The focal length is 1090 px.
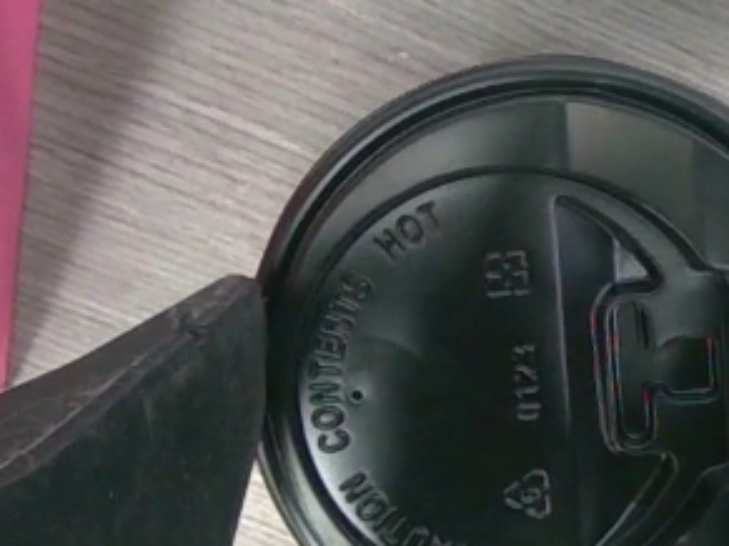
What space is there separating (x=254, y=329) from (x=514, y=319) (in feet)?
0.114

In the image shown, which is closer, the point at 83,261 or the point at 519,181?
the point at 519,181

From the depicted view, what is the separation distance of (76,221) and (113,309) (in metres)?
0.023

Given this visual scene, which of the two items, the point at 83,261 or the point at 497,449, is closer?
the point at 497,449

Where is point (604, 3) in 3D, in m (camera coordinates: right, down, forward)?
(0.058, -0.065, 0.255)

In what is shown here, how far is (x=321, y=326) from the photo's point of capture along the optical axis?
0.488 feet

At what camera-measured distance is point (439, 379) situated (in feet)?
0.478

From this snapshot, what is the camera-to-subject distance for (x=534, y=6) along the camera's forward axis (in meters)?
0.257

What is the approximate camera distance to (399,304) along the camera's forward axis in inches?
5.76

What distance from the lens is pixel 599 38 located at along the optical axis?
256mm

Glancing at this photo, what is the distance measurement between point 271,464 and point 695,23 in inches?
6.30

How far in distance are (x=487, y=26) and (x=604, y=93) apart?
0.122 m

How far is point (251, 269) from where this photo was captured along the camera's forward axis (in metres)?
0.272

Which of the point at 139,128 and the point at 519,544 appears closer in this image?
the point at 519,544

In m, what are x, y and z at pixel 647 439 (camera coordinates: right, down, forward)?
(0.037, 0.022, 0.141)

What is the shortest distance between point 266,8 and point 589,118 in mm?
142

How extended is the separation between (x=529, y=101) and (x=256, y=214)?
5.39 inches

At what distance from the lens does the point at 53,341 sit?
10.99 inches

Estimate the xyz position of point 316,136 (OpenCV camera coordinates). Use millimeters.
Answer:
(-10, -33, 266)

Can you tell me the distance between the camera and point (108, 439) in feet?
0.354

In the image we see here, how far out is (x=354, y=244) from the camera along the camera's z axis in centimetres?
14.7
